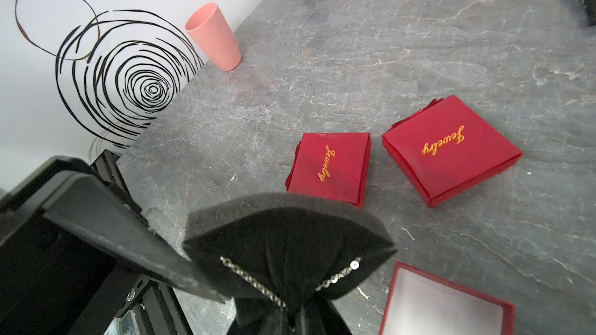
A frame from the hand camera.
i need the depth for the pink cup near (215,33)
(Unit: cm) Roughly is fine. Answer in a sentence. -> Seen from the camera, the pink cup near (215,33) lies at a depth of 45 cm.
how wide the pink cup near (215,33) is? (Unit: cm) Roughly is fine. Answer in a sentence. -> The physical width of the pink cup near (215,33) comes out to 7 cm.
